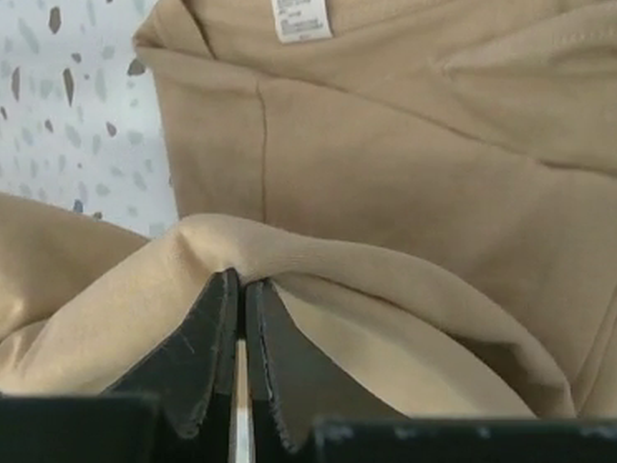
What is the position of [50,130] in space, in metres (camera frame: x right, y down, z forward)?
(-0.191, -0.075, 0.465)

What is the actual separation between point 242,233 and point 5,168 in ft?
1.454

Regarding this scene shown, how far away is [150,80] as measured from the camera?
38.3 centimetres

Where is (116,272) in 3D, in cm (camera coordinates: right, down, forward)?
(-5.3, 1.2, 17.8)

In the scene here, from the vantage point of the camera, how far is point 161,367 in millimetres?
88

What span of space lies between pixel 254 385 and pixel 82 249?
6.20 inches

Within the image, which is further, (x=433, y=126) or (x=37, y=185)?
(x=37, y=185)

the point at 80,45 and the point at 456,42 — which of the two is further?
the point at 80,45

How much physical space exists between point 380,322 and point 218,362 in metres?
0.080

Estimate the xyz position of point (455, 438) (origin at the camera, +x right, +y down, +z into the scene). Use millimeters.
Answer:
(7, 10, 34)

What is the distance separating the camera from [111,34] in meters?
0.393

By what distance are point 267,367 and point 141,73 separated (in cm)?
33.1

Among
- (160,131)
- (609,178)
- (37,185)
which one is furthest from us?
(37,185)

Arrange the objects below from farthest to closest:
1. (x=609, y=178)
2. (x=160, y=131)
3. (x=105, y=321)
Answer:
(x=160, y=131) > (x=609, y=178) > (x=105, y=321)

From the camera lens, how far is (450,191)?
281 millimetres

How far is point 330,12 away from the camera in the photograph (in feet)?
0.969

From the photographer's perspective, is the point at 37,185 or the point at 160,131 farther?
the point at 37,185

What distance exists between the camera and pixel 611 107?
0.765ft

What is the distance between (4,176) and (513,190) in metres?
0.429

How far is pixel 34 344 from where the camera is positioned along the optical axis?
0.192 m

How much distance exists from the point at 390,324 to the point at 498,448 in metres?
0.135

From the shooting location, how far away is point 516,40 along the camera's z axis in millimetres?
247

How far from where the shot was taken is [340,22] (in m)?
0.294
